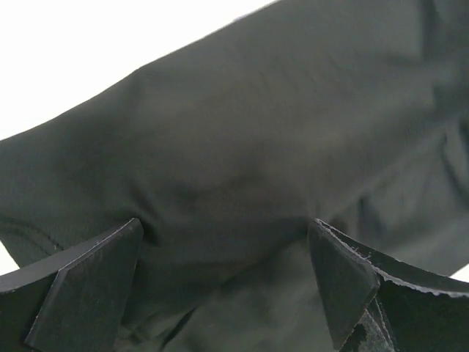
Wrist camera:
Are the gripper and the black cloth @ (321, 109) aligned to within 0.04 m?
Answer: no
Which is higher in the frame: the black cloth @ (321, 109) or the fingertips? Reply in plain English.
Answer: In the frame, the black cloth @ (321, 109) appears higher than the fingertips.
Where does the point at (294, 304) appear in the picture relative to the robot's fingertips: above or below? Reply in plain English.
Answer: In the picture, the point at (294, 304) is below the robot's fingertips.
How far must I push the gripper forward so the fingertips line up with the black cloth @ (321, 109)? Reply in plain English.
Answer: I'd say 0.050 m.
